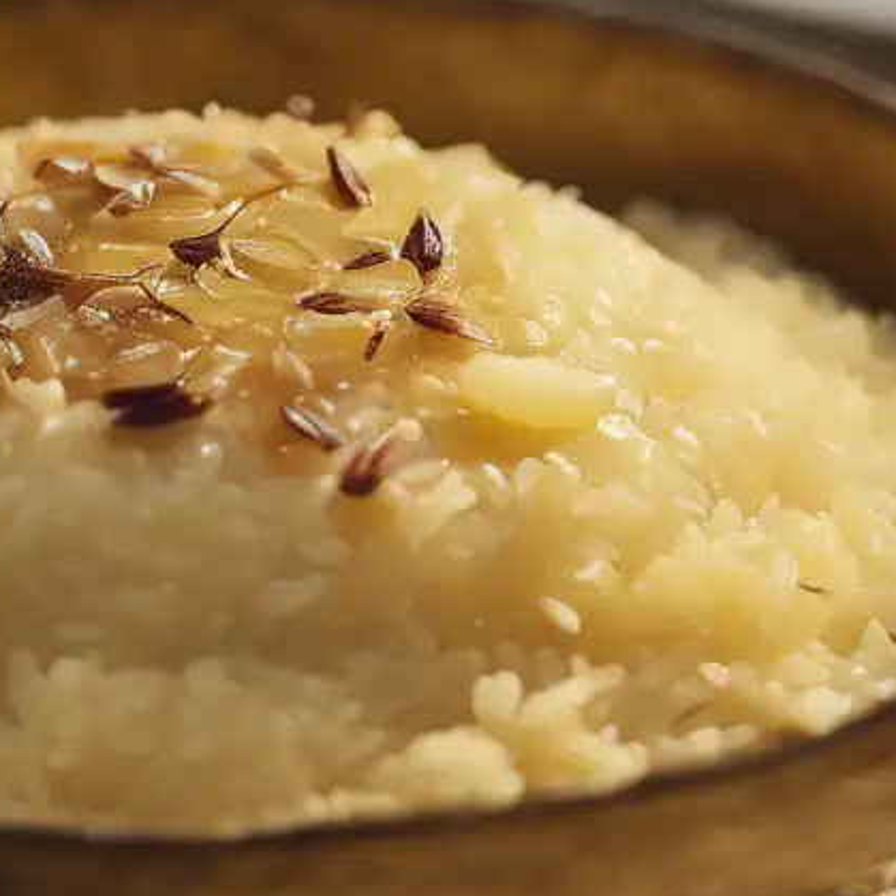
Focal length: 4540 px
How far does the mound of cooked rice lie from the point of view of this shot, in m? A rough figure will do.
=> about 0.52m
Which has the lower depth value, point (328,349) or point (398,832)?
=> point (398,832)
Is point (869,244) nearer to the camera than the white butter pat located at (535,394), or the other way round?
=> the white butter pat located at (535,394)
For this image, determine the depth of point (157,655). Report lengths in m. A rough figure will do.
=> about 0.51m
Estimate the real-world distance between the mound of cooked rice located at (182,480) and the white butter pat located at (535,394). Report lengths in m. A rough figure will do.
=> about 0.04m
From point (398,832), how far is point (328,349), in m? A rough figure will do.
=> about 0.09m
